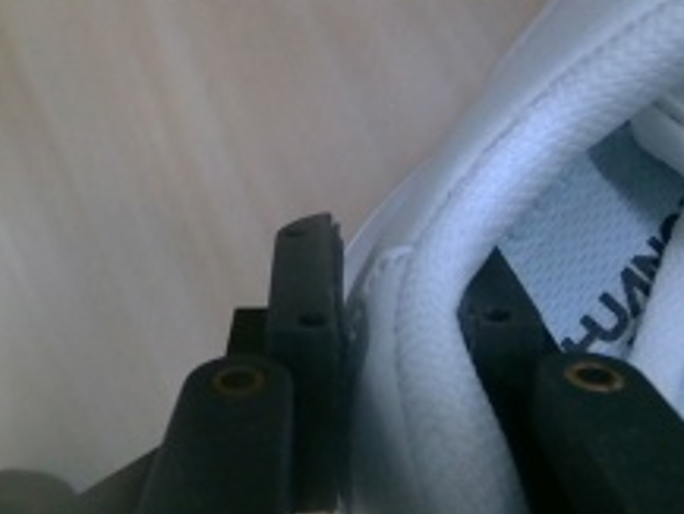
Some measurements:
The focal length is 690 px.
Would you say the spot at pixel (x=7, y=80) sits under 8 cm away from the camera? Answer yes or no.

No.

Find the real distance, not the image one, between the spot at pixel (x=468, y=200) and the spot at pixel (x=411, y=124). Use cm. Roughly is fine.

11 cm.

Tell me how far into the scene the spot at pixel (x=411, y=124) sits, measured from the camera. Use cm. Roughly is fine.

19 cm.

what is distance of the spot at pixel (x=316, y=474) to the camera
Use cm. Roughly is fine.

8 cm.

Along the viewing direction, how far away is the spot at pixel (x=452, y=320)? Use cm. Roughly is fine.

9 cm.

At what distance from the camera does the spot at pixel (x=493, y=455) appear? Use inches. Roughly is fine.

3 in.

